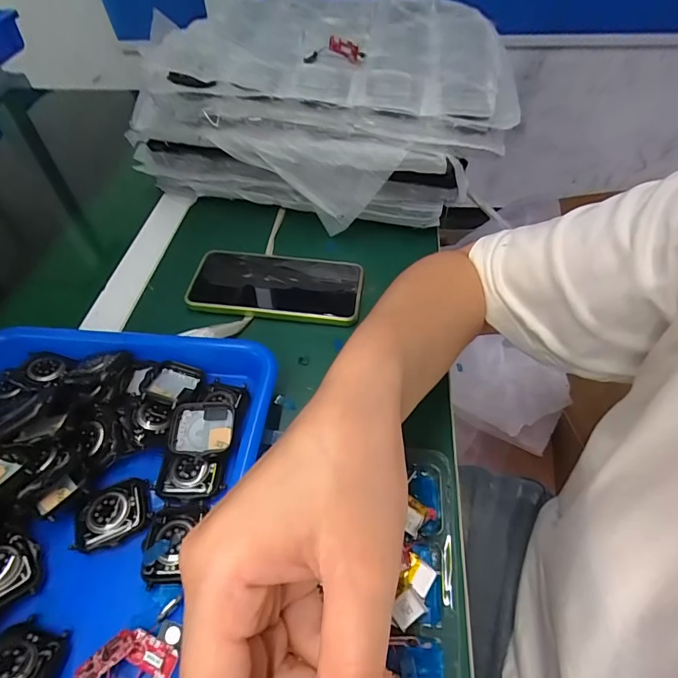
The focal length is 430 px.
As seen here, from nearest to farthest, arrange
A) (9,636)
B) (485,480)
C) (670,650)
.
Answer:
(670,650)
(9,636)
(485,480)

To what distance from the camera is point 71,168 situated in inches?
32.12

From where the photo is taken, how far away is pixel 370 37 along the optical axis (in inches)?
16.61

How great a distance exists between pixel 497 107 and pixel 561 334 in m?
0.212

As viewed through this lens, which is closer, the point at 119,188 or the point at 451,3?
the point at 451,3

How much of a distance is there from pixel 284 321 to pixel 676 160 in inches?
48.75

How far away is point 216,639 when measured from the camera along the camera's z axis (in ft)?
0.379

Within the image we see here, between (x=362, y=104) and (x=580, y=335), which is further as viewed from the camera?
(x=362, y=104)

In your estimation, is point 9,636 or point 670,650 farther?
point 9,636

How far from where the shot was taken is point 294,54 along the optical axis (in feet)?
1.410

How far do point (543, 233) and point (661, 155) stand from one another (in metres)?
1.135

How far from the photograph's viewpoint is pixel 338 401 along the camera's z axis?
16.1cm

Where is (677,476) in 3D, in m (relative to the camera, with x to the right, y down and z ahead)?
(0.153, 0.062, 0.195)

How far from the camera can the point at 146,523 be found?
26.3 centimetres

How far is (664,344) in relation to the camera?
8.97 inches

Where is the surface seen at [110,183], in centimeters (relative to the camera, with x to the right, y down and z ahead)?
(-43.3, -29.5, 81.3)

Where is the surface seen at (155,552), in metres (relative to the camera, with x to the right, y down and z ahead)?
(-0.106, 0.123, 0.247)

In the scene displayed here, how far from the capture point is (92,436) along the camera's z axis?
0.285 m

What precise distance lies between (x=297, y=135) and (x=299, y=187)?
0.047 metres

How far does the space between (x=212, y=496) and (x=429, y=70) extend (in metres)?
0.394

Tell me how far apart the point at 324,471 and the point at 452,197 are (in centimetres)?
36.0

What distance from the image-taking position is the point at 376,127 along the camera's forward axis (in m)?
0.381

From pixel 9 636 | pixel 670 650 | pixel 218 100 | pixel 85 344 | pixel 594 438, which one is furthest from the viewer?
pixel 218 100
